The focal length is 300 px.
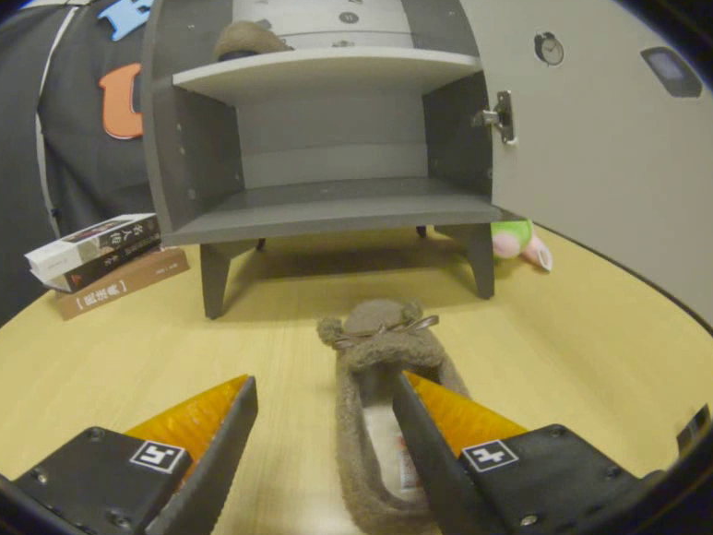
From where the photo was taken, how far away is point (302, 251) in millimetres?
509

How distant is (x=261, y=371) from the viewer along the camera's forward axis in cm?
24.4

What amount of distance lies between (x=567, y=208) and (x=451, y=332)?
6.86 inches

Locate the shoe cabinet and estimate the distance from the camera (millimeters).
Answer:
(323, 94), 405 millimeters

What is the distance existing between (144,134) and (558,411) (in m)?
0.460

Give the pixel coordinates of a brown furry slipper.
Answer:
[379,417]

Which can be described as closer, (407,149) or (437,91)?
(437,91)

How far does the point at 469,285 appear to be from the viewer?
14.93 inches

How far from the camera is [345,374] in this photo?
0.554 feet

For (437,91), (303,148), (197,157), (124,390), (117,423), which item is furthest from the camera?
(303,148)

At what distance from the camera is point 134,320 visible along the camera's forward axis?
0.323 m

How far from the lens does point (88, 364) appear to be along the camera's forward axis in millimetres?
226

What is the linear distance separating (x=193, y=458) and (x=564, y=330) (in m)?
0.350

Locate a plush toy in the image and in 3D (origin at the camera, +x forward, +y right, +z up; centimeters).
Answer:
[520, 242], at (39.0, 23.8, 4.2)

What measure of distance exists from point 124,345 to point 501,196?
45.8cm

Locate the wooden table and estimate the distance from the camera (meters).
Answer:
(111, 361), 0.239 meters

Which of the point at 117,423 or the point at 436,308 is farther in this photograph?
the point at 436,308

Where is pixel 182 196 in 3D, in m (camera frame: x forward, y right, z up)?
(0.275, -0.183, 0.089)

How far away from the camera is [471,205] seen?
292 millimetres

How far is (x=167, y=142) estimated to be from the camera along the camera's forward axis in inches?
9.33

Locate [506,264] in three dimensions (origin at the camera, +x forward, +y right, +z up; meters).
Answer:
(0.438, 0.239, 0.007)
